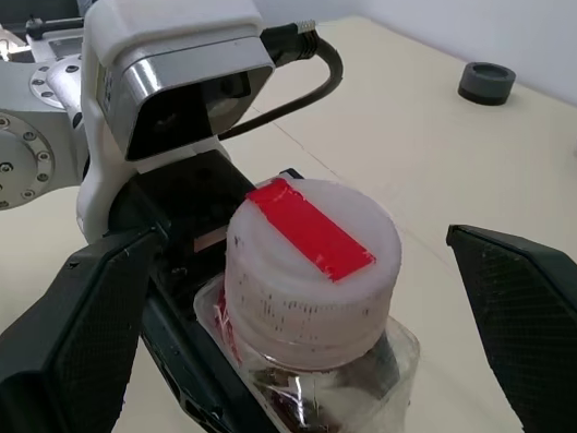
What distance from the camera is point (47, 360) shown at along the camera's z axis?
56mm

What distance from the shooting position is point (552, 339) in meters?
0.071

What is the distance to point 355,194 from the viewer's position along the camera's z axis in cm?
11.1

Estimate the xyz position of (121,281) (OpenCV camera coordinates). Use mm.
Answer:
(-31, 12, 78)

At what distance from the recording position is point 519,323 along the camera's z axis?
0.080 meters

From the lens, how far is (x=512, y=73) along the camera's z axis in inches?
23.51

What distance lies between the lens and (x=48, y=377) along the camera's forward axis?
0.055m

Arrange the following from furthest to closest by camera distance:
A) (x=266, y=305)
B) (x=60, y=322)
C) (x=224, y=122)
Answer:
(x=224, y=122), (x=266, y=305), (x=60, y=322)

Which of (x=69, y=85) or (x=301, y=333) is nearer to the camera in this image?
(x=301, y=333)

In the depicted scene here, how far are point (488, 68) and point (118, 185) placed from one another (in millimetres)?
609

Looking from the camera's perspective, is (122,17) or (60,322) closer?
(60,322)

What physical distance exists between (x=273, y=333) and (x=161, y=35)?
0.075 m

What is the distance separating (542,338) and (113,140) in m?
0.122

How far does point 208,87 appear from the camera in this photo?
112 millimetres

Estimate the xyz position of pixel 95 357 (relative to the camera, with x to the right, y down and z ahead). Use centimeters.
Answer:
(-3.0, 2.2, 6.6)

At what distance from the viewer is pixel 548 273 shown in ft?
0.246

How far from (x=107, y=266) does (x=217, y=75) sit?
5.7 cm
